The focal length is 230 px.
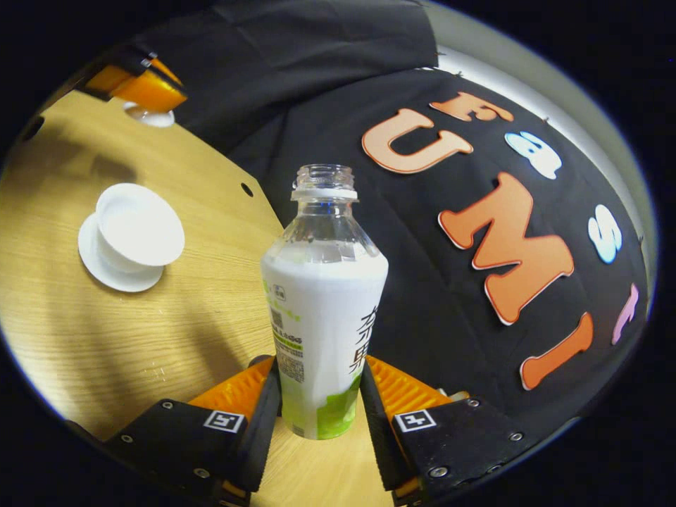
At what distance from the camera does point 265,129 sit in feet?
2.172

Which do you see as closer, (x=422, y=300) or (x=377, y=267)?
(x=377, y=267)

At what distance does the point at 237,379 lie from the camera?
3.76 inches

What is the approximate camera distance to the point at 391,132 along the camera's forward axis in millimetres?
607

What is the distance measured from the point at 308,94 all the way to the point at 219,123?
0.360 m

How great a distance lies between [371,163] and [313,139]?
0.231 meters

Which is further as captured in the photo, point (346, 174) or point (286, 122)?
point (286, 122)

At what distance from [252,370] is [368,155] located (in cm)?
66.0

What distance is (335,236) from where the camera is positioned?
3.43 inches

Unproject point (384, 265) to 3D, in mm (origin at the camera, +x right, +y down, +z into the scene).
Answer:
(19, 5, 91)

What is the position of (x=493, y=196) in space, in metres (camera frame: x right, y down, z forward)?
(0.408, -0.170, 0.464)

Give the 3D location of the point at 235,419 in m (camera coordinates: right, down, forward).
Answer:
(-0.037, 0.072, 0.056)

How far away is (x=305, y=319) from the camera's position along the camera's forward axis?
82 mm

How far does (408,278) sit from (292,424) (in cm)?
44.1

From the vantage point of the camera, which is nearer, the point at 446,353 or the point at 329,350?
the point at 329,350

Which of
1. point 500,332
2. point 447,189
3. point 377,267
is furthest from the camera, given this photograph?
point 447,189

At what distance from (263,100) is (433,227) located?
29.71 inches

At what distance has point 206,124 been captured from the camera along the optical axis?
0.615 m

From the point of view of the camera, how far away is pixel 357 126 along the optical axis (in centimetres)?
64.2

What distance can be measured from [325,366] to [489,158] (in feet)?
2.357

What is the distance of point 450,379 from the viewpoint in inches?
15.74

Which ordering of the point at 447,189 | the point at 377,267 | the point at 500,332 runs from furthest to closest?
the point at 447,189
the point at 500,332
the point at 377,267

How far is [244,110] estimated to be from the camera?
2.010 ft
